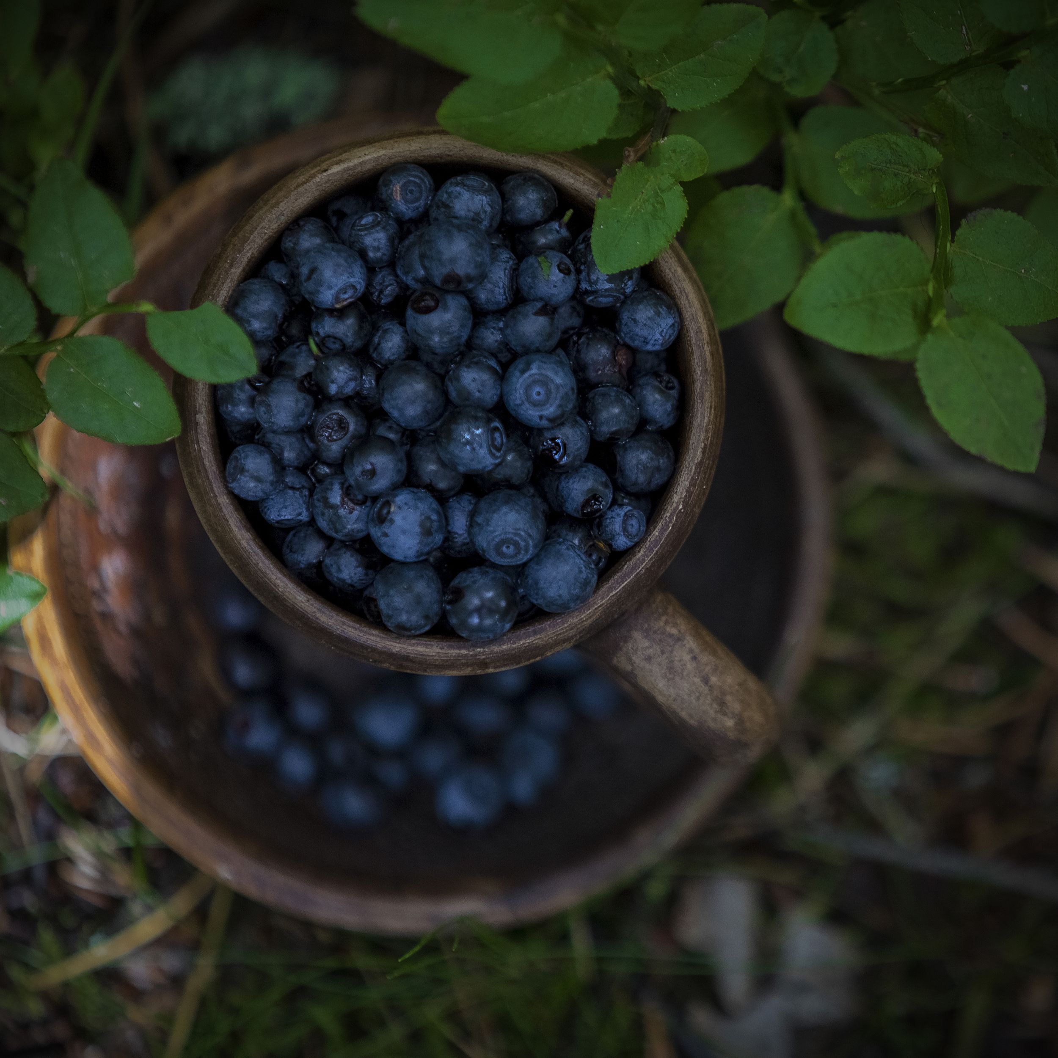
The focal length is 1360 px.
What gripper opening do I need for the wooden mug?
7.3 centimeters

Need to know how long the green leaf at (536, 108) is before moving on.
2.3 centimeters

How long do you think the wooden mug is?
10.7 centimeters

